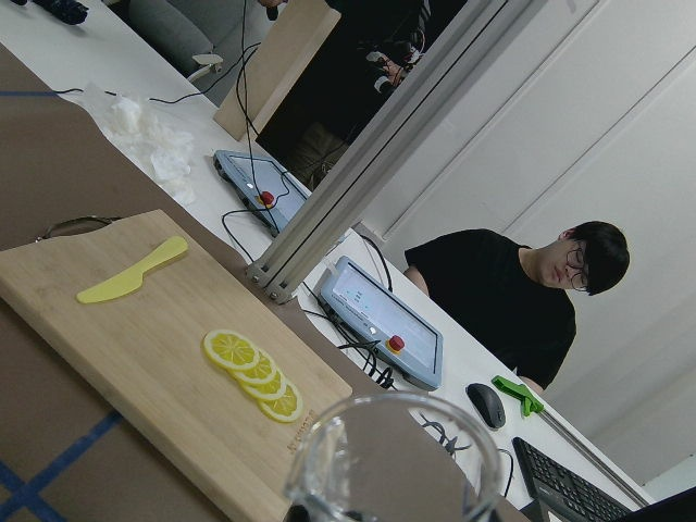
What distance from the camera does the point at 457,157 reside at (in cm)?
241.8

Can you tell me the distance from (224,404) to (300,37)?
0.971 m

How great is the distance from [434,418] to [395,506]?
0.080ft

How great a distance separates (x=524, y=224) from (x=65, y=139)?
2.163m

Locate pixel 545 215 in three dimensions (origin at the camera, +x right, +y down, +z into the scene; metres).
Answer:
(0.933, -0.207, 2.394)

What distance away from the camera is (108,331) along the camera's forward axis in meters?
0.440

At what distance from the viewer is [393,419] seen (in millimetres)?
134

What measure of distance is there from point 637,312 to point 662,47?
1193 millimetres

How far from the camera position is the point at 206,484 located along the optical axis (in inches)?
15.84

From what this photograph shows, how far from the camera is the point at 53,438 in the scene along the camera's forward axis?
0.362 m

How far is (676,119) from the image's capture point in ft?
7.055

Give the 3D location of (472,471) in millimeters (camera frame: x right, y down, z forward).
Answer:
(31, 54, 128)

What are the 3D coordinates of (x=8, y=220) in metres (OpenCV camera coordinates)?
(-0.327, -0.037, 0.480)

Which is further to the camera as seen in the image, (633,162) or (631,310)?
(631,310)

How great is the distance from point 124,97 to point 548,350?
1308mm

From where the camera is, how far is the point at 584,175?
230.2 centimetres

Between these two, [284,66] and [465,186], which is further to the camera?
[465,186]

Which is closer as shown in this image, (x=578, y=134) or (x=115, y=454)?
(x=115, y=454)

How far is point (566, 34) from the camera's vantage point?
216.6 cm

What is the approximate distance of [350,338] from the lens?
0.930 metres

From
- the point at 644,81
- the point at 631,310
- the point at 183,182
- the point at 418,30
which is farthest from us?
the point at 631,310

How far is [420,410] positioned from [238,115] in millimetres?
1240

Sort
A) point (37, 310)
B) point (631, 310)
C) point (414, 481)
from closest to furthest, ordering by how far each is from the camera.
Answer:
point (414, 481) → point (37, 310) → point (631, 310)
